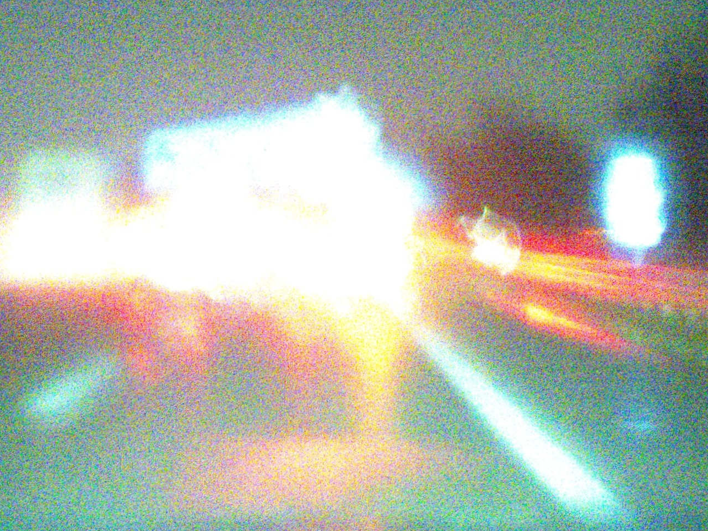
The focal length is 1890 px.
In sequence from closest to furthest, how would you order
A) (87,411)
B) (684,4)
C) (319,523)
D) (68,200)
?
(319,523) < (87,411) < (684,4) < (68,200)

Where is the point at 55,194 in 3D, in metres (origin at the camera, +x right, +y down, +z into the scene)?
(-9.17, -2.17, 58.03)

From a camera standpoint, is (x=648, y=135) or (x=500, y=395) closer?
(x=500, y=395)

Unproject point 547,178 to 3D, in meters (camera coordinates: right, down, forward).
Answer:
(4.04, -1.80, 39.27)

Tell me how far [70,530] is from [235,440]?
4360 millimetres

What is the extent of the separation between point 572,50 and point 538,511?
29.4 meters

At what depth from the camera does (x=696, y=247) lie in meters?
38.9

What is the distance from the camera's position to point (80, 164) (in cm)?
5808

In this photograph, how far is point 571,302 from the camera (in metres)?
39.2

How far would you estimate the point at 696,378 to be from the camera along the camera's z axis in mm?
38917

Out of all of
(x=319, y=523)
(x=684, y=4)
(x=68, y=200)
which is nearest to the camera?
(x=319, y=523)

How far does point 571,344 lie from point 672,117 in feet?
16.7

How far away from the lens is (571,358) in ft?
129

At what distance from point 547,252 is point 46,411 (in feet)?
79.4

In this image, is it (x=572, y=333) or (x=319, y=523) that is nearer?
(x=319, y=523)

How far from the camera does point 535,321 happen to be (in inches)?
1552

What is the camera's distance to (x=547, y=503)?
1055 centimetres

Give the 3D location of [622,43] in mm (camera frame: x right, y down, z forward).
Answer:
(5517, -4529, 38790)

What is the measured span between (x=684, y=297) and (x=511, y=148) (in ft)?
15.4

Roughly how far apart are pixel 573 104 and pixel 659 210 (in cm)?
281

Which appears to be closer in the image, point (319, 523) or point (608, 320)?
point (319, 523)

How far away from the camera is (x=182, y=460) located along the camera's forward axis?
12.3m

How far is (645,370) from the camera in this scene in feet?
128
